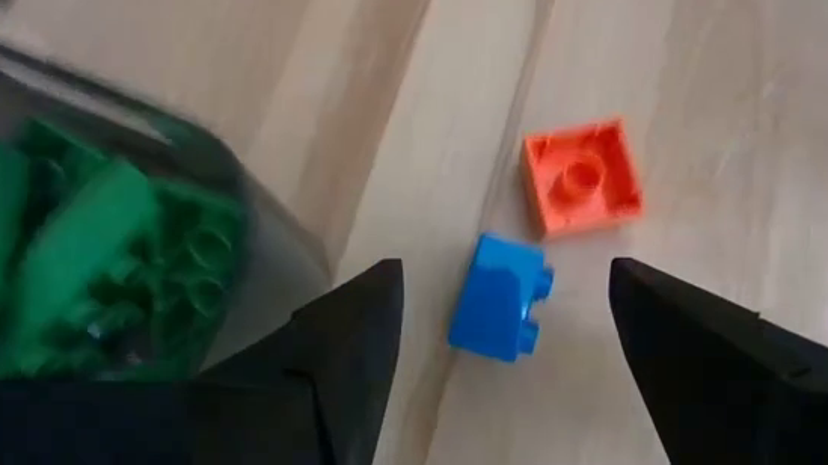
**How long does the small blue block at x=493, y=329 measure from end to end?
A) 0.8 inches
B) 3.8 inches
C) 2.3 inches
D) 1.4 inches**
D

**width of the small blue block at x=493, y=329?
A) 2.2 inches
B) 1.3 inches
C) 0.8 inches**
C

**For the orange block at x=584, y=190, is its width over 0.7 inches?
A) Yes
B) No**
A

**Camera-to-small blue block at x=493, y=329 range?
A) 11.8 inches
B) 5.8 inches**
B

